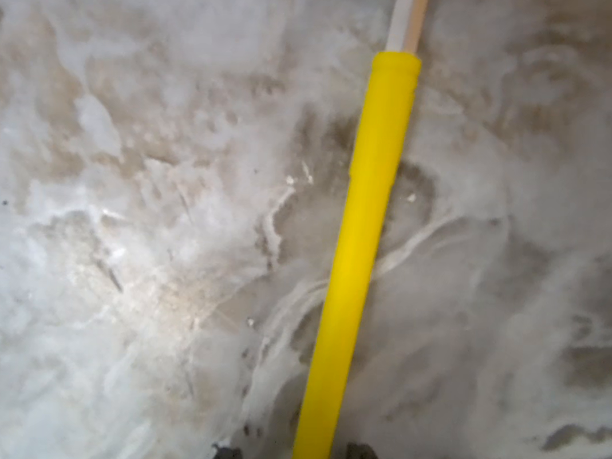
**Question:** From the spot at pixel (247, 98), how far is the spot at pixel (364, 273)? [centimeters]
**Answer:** 4.3cm

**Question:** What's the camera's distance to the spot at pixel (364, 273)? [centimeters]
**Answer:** 8.2cm

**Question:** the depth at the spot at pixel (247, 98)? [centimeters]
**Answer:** 8.3cm

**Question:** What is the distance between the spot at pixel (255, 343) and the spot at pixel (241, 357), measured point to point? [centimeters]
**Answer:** 0.5cm

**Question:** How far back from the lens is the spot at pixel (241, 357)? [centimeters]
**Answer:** 9.1cm

